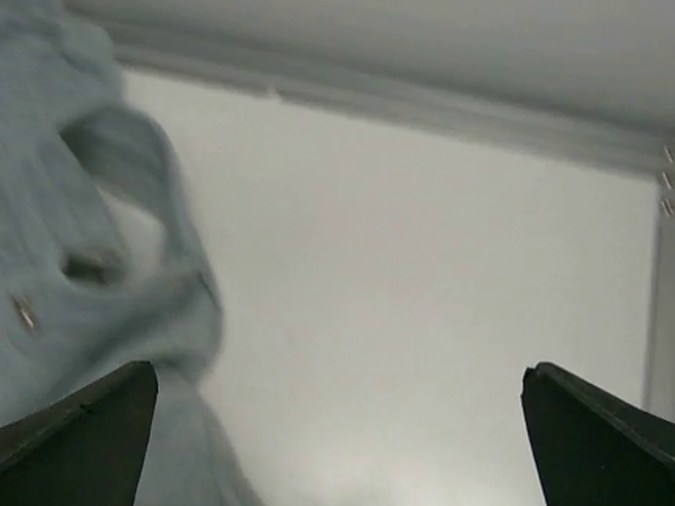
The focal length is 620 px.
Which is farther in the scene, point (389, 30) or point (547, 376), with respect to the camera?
point (389, 30)

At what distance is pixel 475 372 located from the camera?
1.500 feet

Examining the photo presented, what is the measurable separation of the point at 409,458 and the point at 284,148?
0.277 meters

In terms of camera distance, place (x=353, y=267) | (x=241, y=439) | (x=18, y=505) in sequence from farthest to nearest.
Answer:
(x=353, y=267) > (x=241, y=439) > (x=18, y=505)

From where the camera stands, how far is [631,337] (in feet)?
1.541

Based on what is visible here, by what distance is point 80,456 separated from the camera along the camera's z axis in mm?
105

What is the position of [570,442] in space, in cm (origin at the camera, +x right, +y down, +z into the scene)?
(4.4, 3.6, 11.3)

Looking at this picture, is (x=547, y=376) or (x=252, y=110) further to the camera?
(x=252, y=110)

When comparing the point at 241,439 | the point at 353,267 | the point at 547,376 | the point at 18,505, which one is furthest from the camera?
the point at 353,267

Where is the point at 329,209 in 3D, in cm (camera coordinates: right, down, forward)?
(-0.6, -3.6, 51.4)

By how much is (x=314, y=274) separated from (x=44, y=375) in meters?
0.205

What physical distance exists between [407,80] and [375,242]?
0.569ft

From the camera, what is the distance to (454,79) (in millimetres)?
578

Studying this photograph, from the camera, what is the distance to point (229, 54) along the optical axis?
1.910 feet

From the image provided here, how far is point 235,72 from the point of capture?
22.45 inches

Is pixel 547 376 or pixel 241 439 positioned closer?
pixel 547 376

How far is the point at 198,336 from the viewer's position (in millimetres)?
442

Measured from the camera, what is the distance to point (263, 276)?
1.597 ft

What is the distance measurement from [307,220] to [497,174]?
0.167 m

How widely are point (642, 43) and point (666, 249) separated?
168 millimetres

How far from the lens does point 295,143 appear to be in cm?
54.0

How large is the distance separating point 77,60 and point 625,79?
477 mm

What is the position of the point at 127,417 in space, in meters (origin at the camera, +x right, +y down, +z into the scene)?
(-0.043, 0.034, 0.125)
